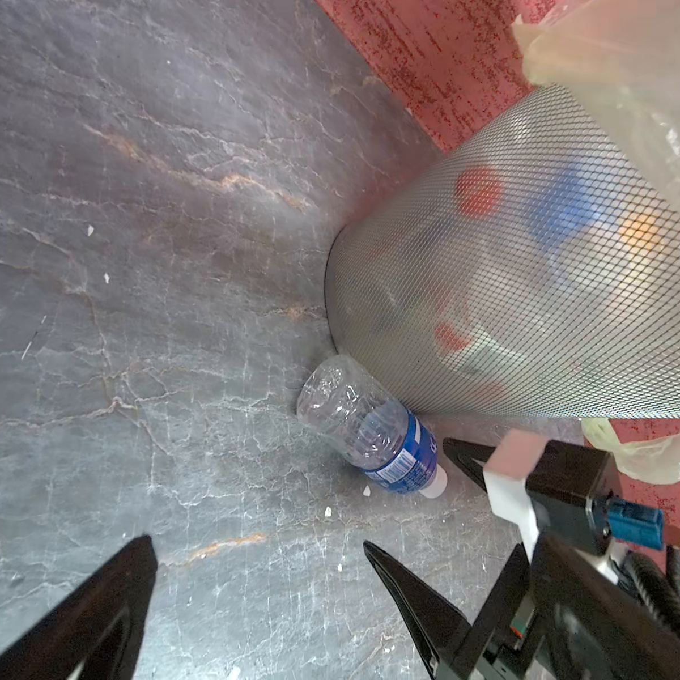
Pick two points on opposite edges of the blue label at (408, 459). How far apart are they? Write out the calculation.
True span ≈ 5.7 cm
Edges: (387, 489), (429, 432)
Apparent span = √((429 - 387)² + (489 - 432)²) = 71 px
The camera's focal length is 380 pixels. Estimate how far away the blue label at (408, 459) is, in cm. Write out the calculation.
Depth = focal length · true span / apparent span = 380 · 5.7 / 71 = 30.5 cm
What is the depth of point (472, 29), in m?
0.458
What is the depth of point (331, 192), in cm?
39.5
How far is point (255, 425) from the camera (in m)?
0.291
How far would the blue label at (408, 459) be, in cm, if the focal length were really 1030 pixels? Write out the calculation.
Depth = focal length · true span / apparent span = 1030 · 5.7 / 71 = 82.7 cm
